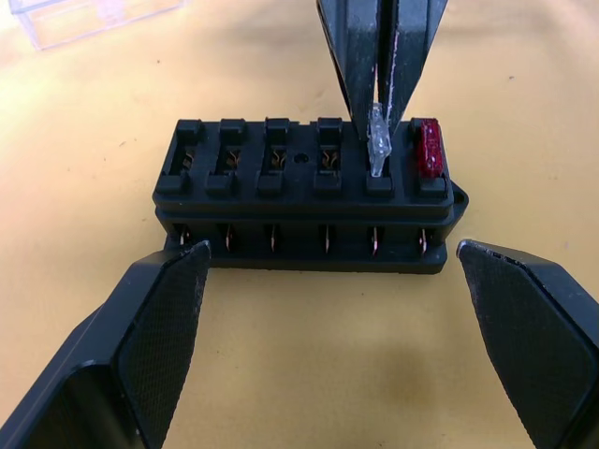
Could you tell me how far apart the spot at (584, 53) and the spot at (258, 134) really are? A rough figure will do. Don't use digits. Sixteen centimetres
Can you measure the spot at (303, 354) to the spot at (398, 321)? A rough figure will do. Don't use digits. Three centimetres
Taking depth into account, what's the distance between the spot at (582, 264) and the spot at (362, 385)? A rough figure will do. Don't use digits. Eight centimetres
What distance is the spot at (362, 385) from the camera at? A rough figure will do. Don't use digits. Ten centimetres
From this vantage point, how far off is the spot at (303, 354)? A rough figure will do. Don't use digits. Eleven centimetres
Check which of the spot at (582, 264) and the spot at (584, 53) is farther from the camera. The spot at (584, 53)
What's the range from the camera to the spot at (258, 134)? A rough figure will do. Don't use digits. Thirteen centimetres
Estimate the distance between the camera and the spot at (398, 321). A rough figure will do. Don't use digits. Eleven centimetres
